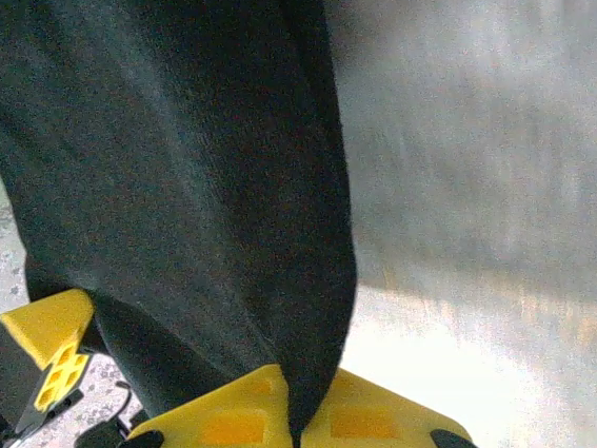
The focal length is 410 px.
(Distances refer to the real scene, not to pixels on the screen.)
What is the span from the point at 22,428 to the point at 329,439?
0.215 metres

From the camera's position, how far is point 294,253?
8.8 centimetres

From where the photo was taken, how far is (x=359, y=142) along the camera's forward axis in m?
0.095

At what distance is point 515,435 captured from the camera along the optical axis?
0.115 meters

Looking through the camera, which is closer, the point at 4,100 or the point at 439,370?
the point at 439,370

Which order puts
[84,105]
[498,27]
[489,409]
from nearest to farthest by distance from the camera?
[498,27] < [489,409] < [84,105]

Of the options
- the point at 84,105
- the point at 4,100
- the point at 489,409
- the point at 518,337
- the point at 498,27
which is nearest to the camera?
the point at 498,27

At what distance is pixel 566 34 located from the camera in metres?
0.059

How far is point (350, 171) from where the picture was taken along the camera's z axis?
4.07 inches

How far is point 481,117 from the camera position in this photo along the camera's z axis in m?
0.073

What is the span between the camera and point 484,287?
0.094 m

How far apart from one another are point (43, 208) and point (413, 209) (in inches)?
7.63

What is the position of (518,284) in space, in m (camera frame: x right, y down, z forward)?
(0.047, 0.013, 0.087)

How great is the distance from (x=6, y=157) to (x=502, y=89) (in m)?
0.241

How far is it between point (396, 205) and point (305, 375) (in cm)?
4.5

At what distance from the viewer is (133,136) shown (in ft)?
0.457

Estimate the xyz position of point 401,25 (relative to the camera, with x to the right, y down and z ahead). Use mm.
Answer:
(19, -36, 74)

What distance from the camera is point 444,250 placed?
0.315 ft

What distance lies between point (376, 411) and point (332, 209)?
0.127ft

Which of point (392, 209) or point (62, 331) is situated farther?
point (62, 331)

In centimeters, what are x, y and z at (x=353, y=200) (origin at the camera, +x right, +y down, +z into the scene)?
(1.4, -0.6, 10.8)

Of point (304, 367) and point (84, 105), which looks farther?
point (84, 105)
